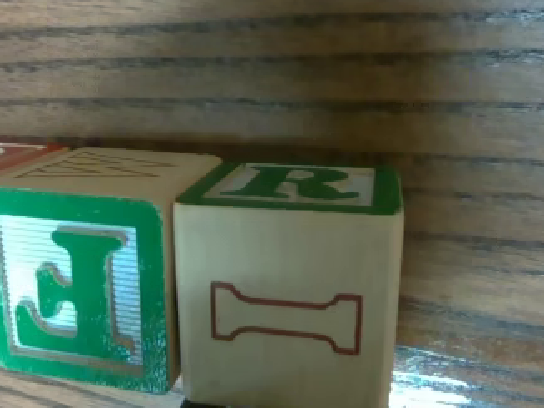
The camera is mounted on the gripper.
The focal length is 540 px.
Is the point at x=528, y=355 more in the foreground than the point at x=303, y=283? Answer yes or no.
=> no
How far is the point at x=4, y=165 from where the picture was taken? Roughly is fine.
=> 85 millimetres
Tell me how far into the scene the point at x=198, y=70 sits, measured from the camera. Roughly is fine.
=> 95 millimetres
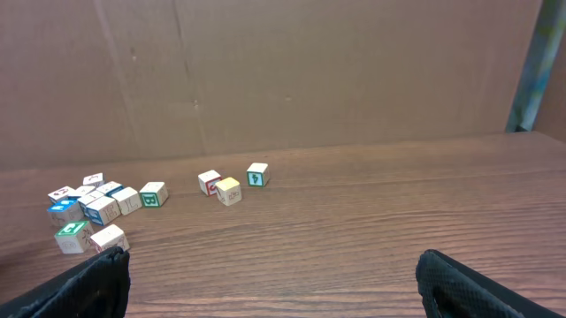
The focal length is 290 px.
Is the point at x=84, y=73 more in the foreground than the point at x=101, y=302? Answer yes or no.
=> no
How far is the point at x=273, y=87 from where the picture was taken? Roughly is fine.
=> 579 millimetres
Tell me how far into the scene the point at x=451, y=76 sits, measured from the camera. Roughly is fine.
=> 570 millimetres
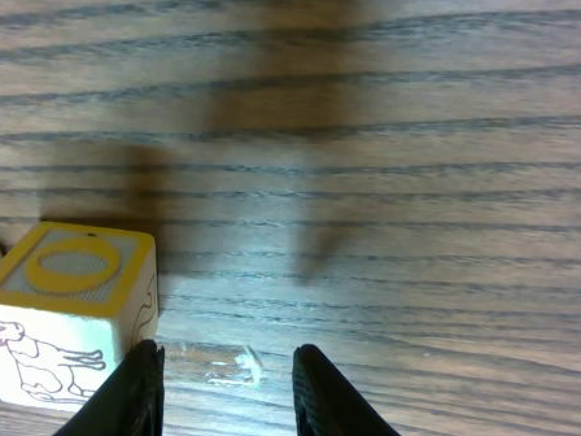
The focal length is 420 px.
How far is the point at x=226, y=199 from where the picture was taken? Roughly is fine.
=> 96 millimetres
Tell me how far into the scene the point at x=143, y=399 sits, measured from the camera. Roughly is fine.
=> 73 millimetres
